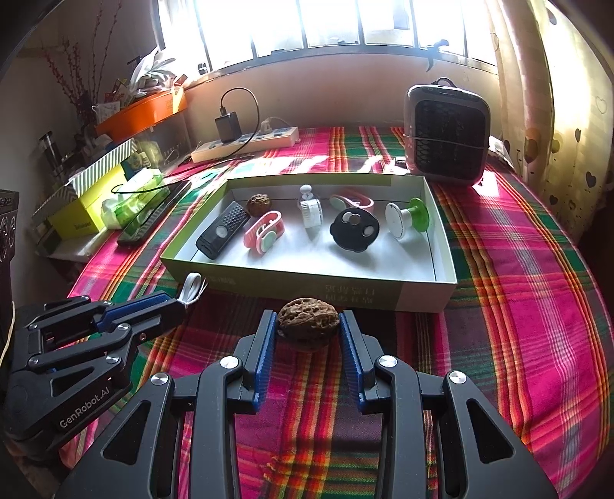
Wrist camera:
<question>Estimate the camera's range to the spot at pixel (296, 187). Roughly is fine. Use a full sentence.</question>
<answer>Looking through the camera, the spot at pixel (296, 187) is about 11 in away.</answer>
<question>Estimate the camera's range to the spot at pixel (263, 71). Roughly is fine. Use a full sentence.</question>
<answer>Looking through the camera, the spot at pixel (263, 71) is about 19 in away.</answer>
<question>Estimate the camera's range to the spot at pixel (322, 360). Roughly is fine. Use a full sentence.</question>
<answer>Looking through the camera, the spot at pixel (322, 360) is about 6 in away.</answer>
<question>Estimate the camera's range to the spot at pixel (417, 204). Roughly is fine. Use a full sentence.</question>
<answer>Looking through the camera, the spot at pixel (417, 204) is about 8 in away.</answer>
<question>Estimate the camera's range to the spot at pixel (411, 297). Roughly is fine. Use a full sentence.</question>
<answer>Looking through the camera, the spot at pixel (411, 297) is about 6 in away.</answer>
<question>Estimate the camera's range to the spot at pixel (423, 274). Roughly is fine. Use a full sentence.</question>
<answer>Looking through the camera, the spot at pixel (423, 274) is about 7 in away.</answer>
